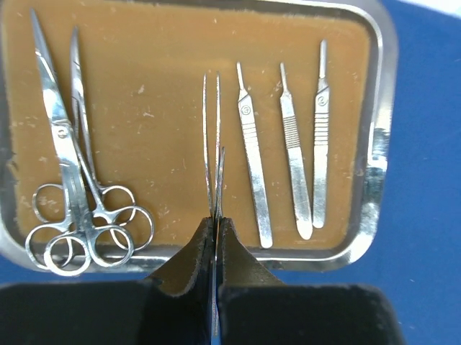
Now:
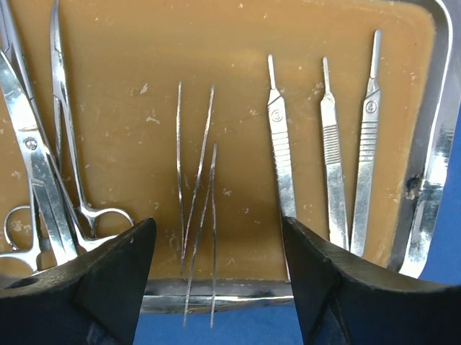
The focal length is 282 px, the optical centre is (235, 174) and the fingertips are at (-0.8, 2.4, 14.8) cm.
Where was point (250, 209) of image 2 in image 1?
[228, 186]
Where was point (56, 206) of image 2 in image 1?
[78, 184]
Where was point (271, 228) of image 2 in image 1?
[246, 202]
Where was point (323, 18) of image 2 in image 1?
[279, 32]
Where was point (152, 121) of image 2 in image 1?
[148, 115]
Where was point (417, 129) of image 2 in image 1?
[362, 118]
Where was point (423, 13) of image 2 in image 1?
[359, 26]
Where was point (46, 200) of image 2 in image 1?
[72, 179]
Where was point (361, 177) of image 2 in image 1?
[317, 159]
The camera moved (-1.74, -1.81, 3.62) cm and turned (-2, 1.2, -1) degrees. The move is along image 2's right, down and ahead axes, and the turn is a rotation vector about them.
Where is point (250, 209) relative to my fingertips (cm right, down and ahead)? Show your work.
In image 1: (228, 186)
Lens distortion: small
With the camera's turn undone = (228, 186) rotated by (2, -1.2, 1) degrees = (222, 176)
Parallax in y = 176 - 209 = -33 px
Pixels from centre = 176 - 174 = 2 px
Depth = (focal length · move down - pixels from centre · move ahead) / parallax = (282 · (-1.81) - 2 · 3.62) / (-33) = (-510.42 - 7.24) / (-33) = -517.66 / (-33) = 15.7 cm
Right of the camera = (x - centre x) · depth / focal length = (250 - 235) · 15.7 / 282 = 0.8 cm
Down from the camera = (y - centre y) · depth / focal length = (209 - 174) · 15.7 / 282 = 1.9 cm
From the fingertips = (right, down, depth) - fingertips = (0.8, 1.9, 15.7) - (-0.8, 2.4, 14.8) = (1.6, -0.5, 0.9) cm
Between the fingers? maybe
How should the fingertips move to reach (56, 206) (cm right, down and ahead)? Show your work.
In image 1: (78, 184)
Lens distortion: small
With the camera's turn undone = (78, 184) rotated by (2, -1.2, 1) degrees = (70, 171)
Parallax in y = 171 - 206 = -35 px
Pixels from centre = 171 - 174 = -3 px
Depth = (focal length · move down - pixels from centre · move ahead) / parallax = (282 · (-1.81) - (-3) · 3.62) / (-35) = (-510.42 - (-10.86)) / (-35) = -499.56 / (-35) = 14.3 cm
Right of the camera = (x - centre x) · depth / focal length = (56 - 235) · 14.3 / 282 = -9.1 cm
Down from the camera = (y - centre y) · depth / focal length = (206 - 174) · 14.3 / 282 = 1.6 cm
From the fingertips = (right, down, depth) - fingertips = (-9.1, 1.6, 14.3) - (-0.8, 2.4, 14.8) = (-8.3, -0.8, -0.5) cm
Between the fingers? no
